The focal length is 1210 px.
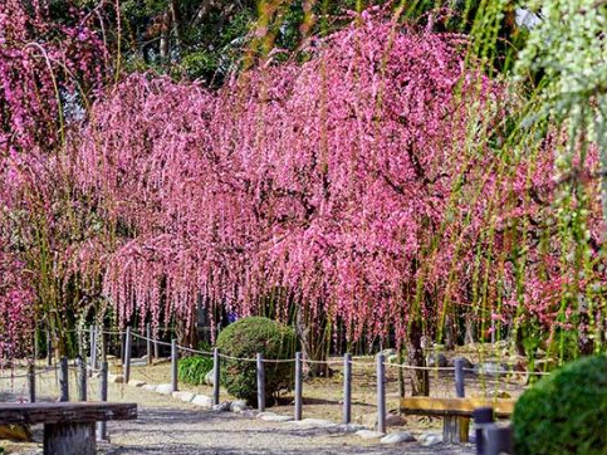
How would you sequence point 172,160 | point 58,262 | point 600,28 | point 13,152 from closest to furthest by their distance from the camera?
point 600,28, point 13,152, point 58,262, point 172,160

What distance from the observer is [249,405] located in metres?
15.7

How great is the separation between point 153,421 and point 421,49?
528 centimetres

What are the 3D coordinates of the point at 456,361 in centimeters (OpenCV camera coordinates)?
(152, 133, 1205)

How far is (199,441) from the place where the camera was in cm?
1205

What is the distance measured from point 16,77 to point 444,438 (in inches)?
209

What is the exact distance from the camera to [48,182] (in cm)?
1043

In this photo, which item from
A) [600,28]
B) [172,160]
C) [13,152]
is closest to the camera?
[600,28]

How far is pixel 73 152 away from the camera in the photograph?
12621 mm

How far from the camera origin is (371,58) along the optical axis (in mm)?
11696

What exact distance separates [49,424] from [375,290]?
399 centimetres

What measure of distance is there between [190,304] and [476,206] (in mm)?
6775

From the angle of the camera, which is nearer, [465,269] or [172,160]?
[465,269]

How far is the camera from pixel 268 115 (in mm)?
14909

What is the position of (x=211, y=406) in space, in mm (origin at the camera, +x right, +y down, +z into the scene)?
(-1193, 2327, 15763)

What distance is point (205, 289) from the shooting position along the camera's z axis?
16181 mm

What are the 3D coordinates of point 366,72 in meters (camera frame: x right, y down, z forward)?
(0.61, -1.50, 11.72)

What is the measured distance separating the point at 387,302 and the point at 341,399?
370 centimetres

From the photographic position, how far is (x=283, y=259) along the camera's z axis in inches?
515

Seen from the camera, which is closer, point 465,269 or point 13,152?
point 13,152

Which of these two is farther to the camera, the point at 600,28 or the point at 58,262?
the point at 58,262

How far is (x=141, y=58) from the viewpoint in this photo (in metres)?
22.5

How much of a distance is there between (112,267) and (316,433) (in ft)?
13.8
